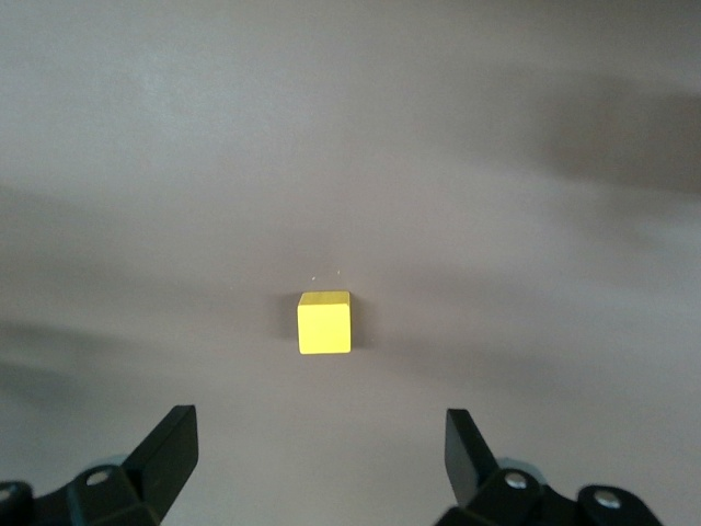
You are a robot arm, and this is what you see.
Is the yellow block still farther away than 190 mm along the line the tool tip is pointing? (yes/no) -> yes
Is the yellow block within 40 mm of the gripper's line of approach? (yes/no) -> yes
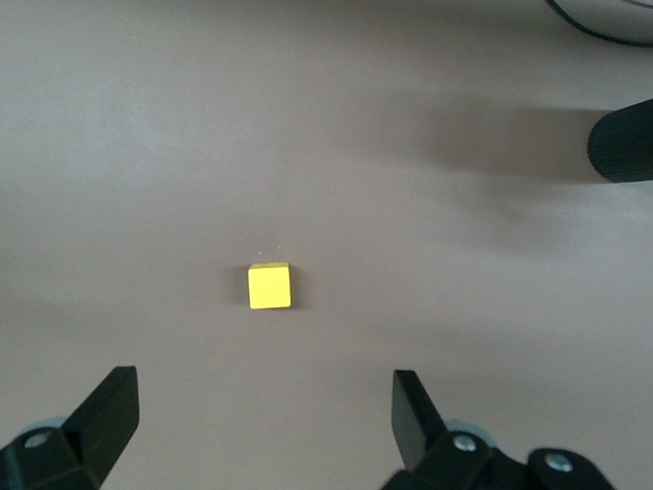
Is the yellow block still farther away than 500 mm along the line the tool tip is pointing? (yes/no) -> no
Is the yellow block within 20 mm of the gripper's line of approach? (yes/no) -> no
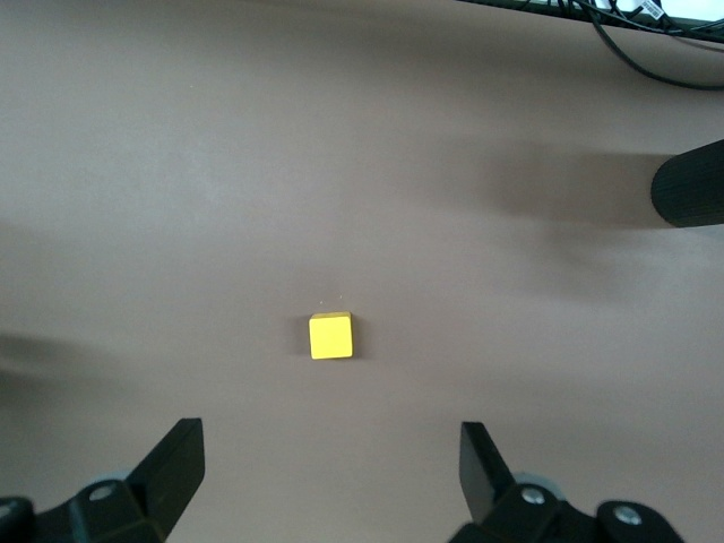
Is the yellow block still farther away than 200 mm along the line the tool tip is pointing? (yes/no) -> yes
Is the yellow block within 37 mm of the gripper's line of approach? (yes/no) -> no
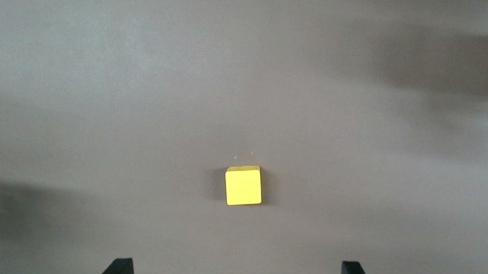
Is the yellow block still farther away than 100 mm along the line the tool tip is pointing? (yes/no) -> yes
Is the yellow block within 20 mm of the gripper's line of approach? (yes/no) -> no
